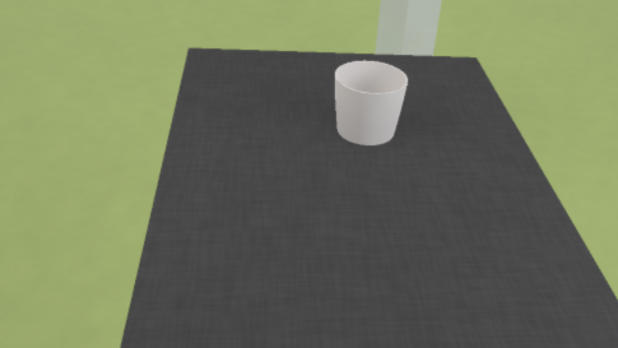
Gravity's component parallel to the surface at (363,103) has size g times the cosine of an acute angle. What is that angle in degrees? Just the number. 5
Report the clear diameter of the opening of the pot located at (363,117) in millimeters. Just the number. 105
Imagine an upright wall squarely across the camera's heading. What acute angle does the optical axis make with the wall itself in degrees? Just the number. 55
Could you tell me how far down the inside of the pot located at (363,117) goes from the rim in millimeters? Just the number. 86
